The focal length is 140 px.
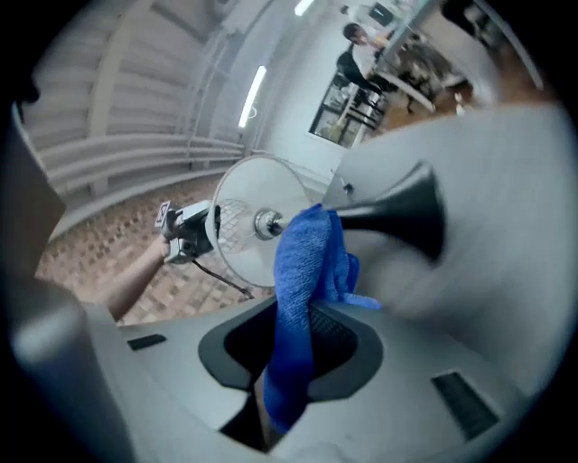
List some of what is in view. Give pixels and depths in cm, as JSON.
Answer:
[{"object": "cloth", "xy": [302, 270], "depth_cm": 9.3}]

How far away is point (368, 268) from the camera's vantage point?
0.706 feet

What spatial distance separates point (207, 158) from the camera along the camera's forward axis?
1896mm

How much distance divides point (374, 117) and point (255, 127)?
2829mm

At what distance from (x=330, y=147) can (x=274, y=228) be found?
3863 millimetres

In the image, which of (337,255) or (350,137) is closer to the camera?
(337,255)

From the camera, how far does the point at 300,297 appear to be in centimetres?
8.8

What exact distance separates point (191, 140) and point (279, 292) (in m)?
2.282

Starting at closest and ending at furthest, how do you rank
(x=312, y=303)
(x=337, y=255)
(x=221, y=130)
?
(x=312, y=303), (x=337, y=255), (x=221, y=130)

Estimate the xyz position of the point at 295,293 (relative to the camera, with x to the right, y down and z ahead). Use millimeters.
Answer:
(4, 44, 89)

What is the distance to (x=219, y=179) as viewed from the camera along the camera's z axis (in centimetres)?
192.7

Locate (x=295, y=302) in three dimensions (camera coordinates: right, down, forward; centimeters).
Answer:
(0.4, 5.0, 8.7)

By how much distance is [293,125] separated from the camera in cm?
305.5

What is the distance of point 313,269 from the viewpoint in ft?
0.307

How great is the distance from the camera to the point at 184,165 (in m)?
1.913

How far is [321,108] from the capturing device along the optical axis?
9.432ft

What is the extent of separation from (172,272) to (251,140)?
326.9 cm

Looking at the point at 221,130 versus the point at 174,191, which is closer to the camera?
the point at 174,191
